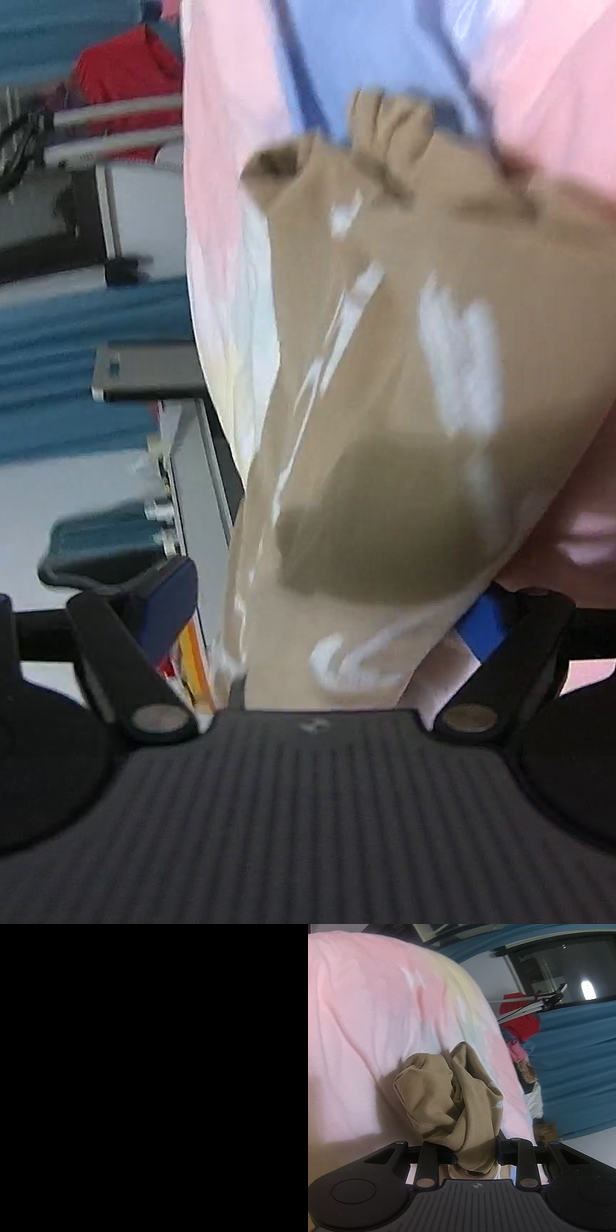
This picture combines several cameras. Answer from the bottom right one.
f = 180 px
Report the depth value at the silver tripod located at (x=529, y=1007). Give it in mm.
That's 1012 mm.

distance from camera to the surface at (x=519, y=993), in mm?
Approximately 1260 mm.

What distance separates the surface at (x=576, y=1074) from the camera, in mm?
It's roughly 1560 mm from the lens.

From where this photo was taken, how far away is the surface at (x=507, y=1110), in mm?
The camera is 492 mm from the surface at (x=507, y=1110).

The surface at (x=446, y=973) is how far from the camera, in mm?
It's 367 mm away.

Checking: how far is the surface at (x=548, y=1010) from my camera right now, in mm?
Roughly 1409 mm.

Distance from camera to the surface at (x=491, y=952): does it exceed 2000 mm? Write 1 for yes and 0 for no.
0

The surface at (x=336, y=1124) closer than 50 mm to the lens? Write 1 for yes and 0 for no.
0

